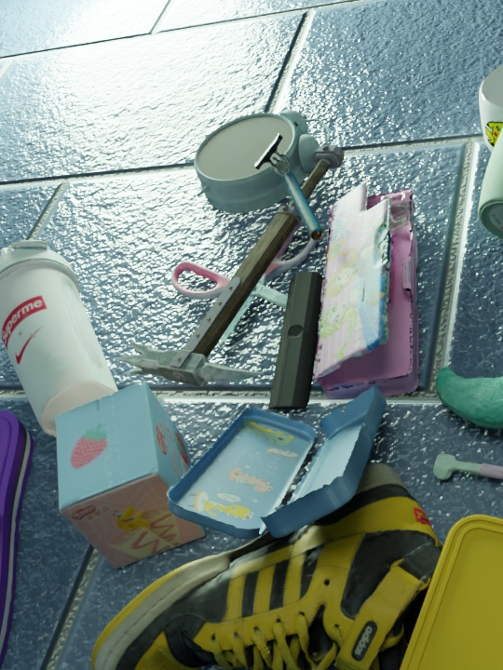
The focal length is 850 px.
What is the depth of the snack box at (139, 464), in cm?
65.6
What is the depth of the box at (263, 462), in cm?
59.4
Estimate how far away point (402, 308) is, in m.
0.71
